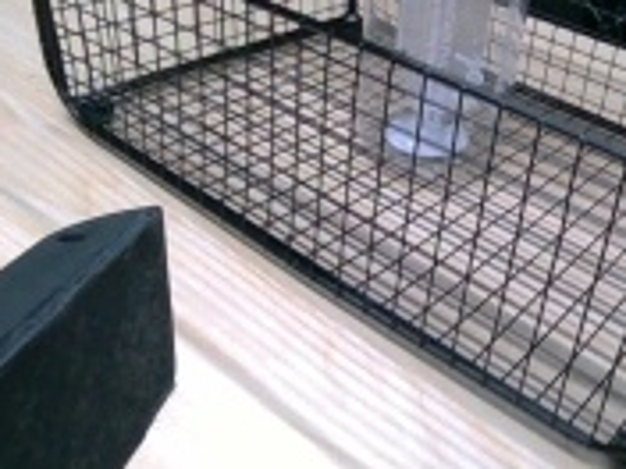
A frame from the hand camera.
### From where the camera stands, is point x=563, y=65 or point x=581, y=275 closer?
point x=581, y=275

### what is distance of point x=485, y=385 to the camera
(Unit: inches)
10.0 inches

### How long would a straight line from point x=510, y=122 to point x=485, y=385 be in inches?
7.8 inches

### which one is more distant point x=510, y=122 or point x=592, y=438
point x=510, y=122

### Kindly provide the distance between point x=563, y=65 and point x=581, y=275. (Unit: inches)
8.2 inches

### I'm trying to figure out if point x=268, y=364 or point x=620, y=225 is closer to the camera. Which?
point x=268, y=364

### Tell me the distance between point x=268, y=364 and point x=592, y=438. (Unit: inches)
4.3 inches

